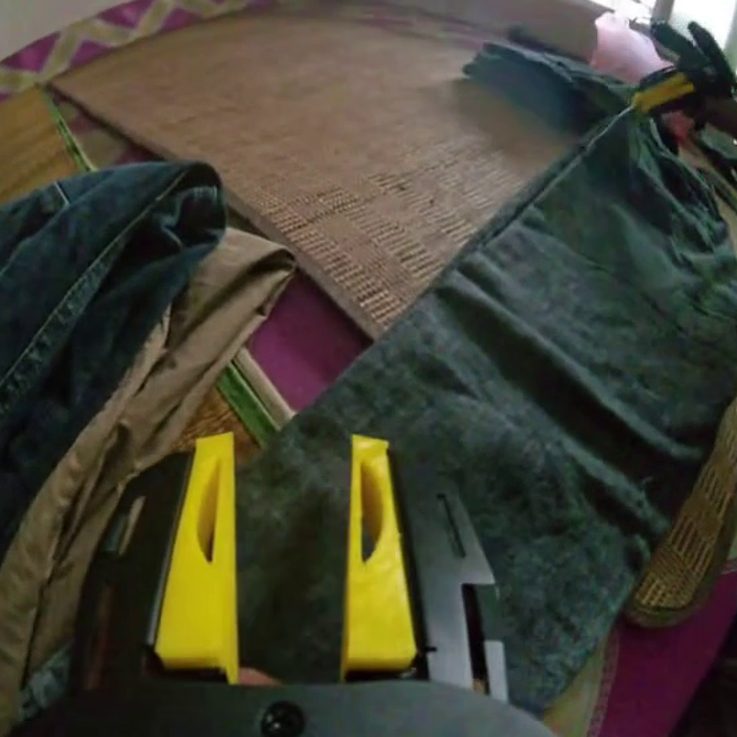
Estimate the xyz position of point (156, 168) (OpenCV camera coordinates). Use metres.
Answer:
(-0.146, -0.155, 0.229)

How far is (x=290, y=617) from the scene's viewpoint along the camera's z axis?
0.158 m

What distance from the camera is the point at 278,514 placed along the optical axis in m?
0.190

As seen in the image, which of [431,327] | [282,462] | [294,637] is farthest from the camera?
[431,327]

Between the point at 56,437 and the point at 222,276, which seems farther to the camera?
the point at 222,276

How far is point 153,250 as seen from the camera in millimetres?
230

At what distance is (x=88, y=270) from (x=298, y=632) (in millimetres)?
252

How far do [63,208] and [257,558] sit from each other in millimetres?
274

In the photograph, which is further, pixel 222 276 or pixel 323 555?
pixel 222 276

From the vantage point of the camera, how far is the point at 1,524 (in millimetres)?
129

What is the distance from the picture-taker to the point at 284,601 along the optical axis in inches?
6.40

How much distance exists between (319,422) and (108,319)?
0.153m

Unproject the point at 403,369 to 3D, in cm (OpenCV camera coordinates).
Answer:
(2.4, 0.0, 25.3)

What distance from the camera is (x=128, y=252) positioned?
0.221 meters

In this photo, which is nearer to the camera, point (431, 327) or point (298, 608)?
point (298, 608)

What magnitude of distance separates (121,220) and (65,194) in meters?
0.066

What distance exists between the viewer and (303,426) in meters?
0.221

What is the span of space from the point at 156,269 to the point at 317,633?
249mm

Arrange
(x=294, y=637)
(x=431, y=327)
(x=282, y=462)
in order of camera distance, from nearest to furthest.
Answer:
(x=294, y=637) < (x=282, y=462) < (x=431, y=327)

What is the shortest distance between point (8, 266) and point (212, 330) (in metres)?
0.152

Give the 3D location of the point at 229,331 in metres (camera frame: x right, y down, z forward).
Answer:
(-0.096, -0.028, 0.252)

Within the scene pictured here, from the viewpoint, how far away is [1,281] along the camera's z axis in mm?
163

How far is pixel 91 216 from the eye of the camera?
202mm
